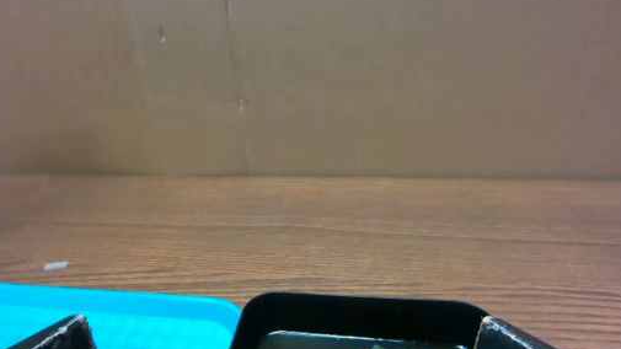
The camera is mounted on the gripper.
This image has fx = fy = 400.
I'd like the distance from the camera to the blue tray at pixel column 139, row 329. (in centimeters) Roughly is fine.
Seen from the camera, the blue tray at pixel column 139, row 329 lies at a depth of 34cm.
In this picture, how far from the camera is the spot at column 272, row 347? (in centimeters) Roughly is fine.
The spot at column 272, row 347 appears at a camera distance of 32cm.
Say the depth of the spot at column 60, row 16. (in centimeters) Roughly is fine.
The camera is separated from the spot at column 60, row 16 by 57cm.
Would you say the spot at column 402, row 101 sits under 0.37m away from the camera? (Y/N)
N
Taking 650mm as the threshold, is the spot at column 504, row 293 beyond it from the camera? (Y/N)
N
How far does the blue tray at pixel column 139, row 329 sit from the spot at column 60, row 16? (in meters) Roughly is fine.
The real-world distance between the spot at column 60, row 16 and the blue tray at pixel column 139, row 329 is approximately 0.49m.
